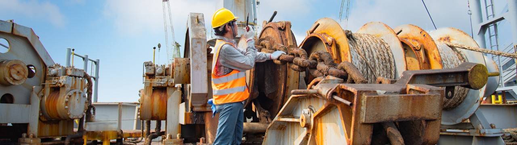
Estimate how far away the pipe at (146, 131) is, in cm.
710.5
